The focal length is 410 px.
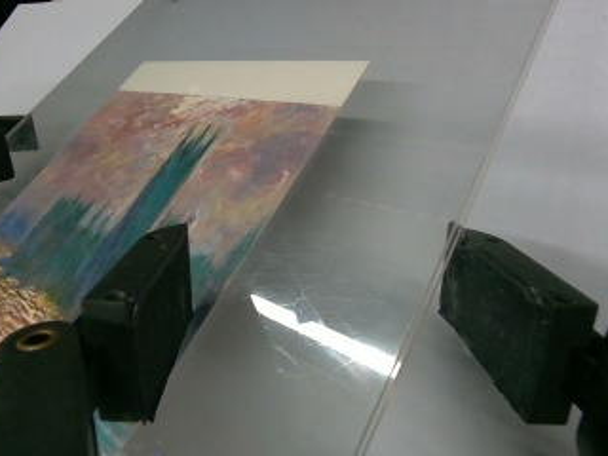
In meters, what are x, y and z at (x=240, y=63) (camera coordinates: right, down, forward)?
(-0.027, -0.068, 0.170)

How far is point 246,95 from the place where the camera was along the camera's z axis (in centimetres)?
15.4

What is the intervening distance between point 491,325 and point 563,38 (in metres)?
0.12

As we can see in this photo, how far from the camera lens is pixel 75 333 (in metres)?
0.06

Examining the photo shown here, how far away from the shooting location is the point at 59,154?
0.18 meters

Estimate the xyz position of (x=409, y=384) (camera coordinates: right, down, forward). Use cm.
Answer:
(2.9, 4.3, 11.6)

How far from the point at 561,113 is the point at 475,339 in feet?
0.29

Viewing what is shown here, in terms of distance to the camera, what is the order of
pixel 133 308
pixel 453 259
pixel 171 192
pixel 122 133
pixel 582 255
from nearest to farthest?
pixel 133 308 → pixel 453 259 → pixel 582 255 → pixel 171 192 → pixel 122 133

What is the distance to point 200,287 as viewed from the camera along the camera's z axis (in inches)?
3.59

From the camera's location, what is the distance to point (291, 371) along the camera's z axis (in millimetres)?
99

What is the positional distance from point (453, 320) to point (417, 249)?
24 mm

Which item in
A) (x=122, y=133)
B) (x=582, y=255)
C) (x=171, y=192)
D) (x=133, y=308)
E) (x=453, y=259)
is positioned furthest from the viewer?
(x=122, y=133)

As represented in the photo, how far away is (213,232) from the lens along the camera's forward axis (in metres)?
0.12

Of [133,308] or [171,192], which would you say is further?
[171,192]

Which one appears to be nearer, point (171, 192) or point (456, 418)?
point (456, 418)

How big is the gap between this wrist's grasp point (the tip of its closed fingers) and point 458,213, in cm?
4.3

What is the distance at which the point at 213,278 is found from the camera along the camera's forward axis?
0.09m

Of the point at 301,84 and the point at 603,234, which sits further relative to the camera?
the point at 301,84

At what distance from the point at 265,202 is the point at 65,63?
313 millimetres

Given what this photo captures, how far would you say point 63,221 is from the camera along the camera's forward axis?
0.15 metres

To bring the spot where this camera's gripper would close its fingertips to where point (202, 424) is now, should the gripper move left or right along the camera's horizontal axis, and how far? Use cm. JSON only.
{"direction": "left", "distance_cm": 2.7}

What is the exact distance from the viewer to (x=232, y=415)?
96 millimetres

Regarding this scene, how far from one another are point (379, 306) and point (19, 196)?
0.16 m

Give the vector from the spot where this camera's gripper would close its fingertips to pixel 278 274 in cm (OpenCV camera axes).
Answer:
(-1.1, 0.7, 0.9)

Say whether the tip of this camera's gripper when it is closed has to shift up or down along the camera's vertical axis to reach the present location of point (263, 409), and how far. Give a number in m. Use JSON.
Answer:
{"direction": "down", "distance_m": 0.036}

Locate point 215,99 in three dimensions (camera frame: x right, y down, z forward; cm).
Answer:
(-3.5, -5.0, 16.0)

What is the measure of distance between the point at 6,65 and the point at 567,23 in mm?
464
